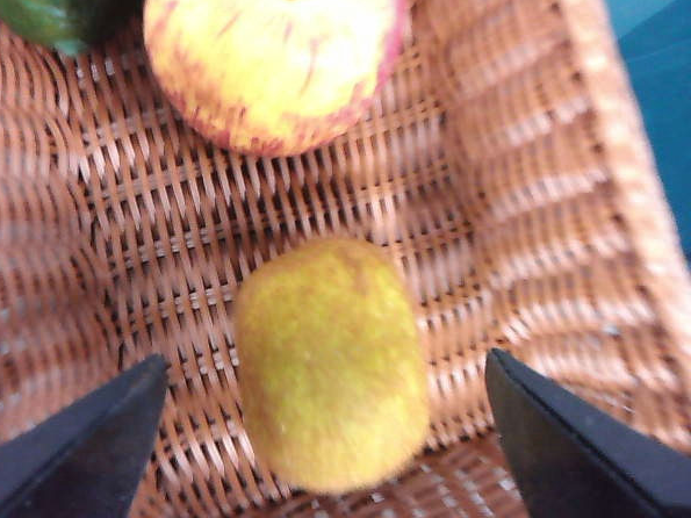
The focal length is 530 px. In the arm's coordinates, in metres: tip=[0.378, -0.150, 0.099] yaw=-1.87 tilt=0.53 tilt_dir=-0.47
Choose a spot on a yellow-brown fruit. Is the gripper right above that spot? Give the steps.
Yellow-brown fruit: at (331, 361)
Spot straight below the gripper: (326, 361)
Offset right in the picture ≈ 0.001 m
Offset up in the picture ≈ -0.001 m
Picture right, in the arm's axes = (cos(yaw), sin(yaw)) = (cos(-1.87), sin(-1.87)) = (-0.295, -0.956)
Picture up, in the arm's axes = (-sin(yaw), cos(yaw)) = (0.956, -0.295)
Move = offset right * picture right + offset up * picture up = 0.001 * (-0.295, -0.956) + (-0.001) * (0.956, -0.295) = (-0.001, -0.001) m
Goal = tip + move = (0.378, -0.150) + (-0.001, -0.001) = (0.377, -0.151) m
Distance to move = sqrt((-0.001)^2 + (-0.001)^2) = 0.001 m
Lined up (within 0.02 m)? 0.001 < 0.02, so yes
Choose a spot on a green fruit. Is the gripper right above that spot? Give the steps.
Green fruit: at (51, 2)
Spot straight below the gripper: (326, 361)
Offset right in the picture ≈ -0.076 m
Offset up in the picture ≈ 0.099 m
Picture right, in the arm's axes = (cos(yaw), sin(yaw)) = (cos(-1.87), sin(-1.87)) = (-0.295, -0.956)
Picture up, in the arm's axes = (-sin(yaw), cos(yaw)) = (0.956, -0.295)
Move = offset right * picture right + offset up * picture up = -0.076 * (-0.295, -0.956) + 0.099 * (0.956, -0.295) = (0.117, 0.043) m
Goal = tip + move = (0.378, -0.150) + (0.117, 0.043) = (0.495, -0.107) m
Distance to move = sqrt(0.117^2 + 0.043^2) = 0.125 m
Lined up (within 0.02 m)? 0.125 >= 0.02, so no
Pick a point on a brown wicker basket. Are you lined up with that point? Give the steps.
Brown wicker basket: at (530, 193)
Spot straight below the gripper: (326, 361)
Offset right in the picture ≈ 0.068 m
Offset up in the picture ≈ 0.050 m
Picture right, in the arm's axes = (cos(yaw), sin(yaw)) = (cos(-1.87), sin(-1.87)) = (-0.295, -0.956)
Picture up, in the arm's axes = (-sin(yaw), cos(yaw)) = (0.956, -0.295)
Move = offset right * picture right + offset up * picture up = 0.068 * (-0.295, -0.956) + 0.050 * (0.956, -0.295) = (0.028, -0.080) m
Goal = tip + move = (0.378, -0.150) + (0.028, -0.080) = (0.406, -0.230) m
Distance to move = sqrt(0.028^2 + (-0.080)^2) = 0.085 m
Lined up (within 0.02 m)? 0.085 >= 0.02, so no
